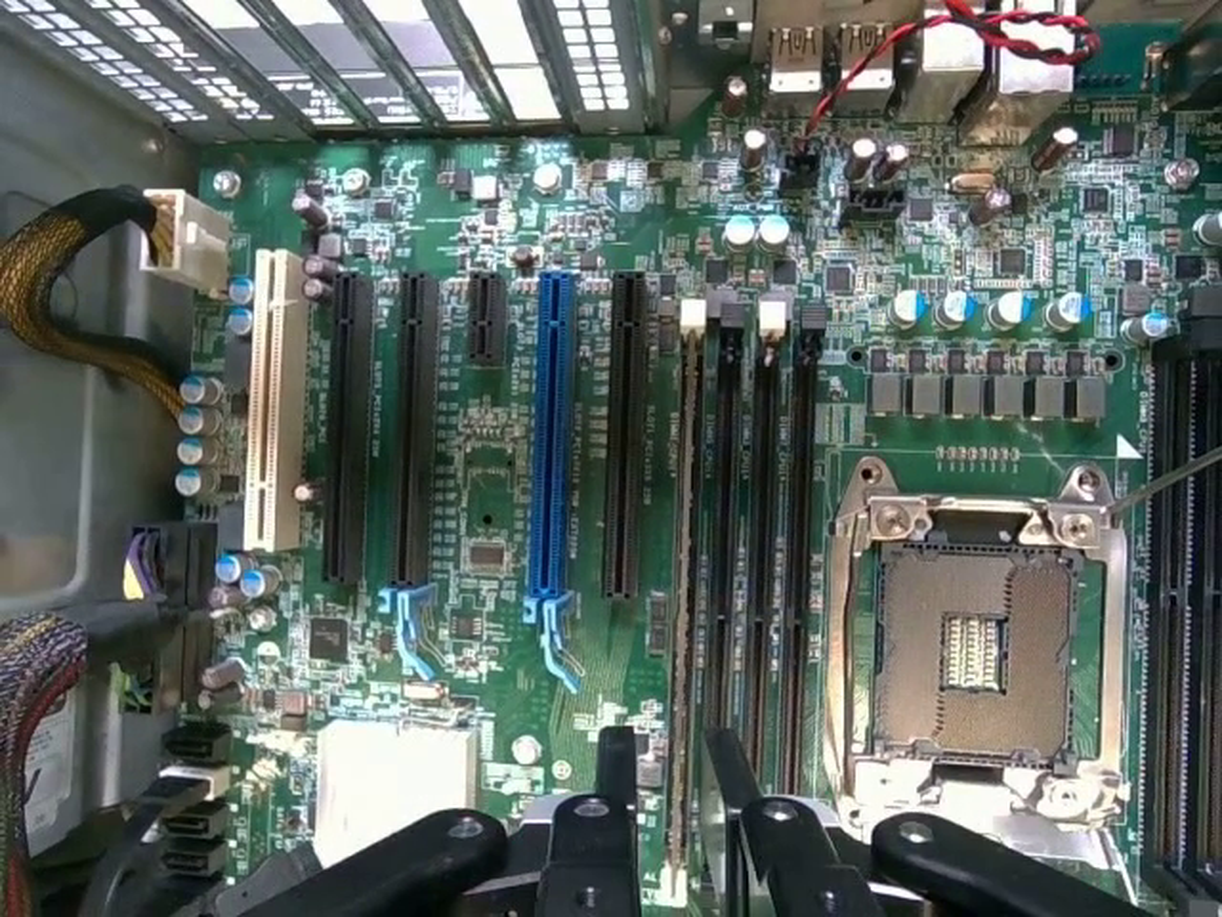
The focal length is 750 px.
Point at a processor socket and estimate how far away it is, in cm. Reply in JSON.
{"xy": [972, 629], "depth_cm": 20.2}
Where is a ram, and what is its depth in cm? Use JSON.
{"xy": [684, 572], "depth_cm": 20.8}
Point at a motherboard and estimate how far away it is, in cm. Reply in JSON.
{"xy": [499, 230], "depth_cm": 22.0}
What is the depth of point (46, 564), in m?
0.192
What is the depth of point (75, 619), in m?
0.157
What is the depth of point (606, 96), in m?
0.198
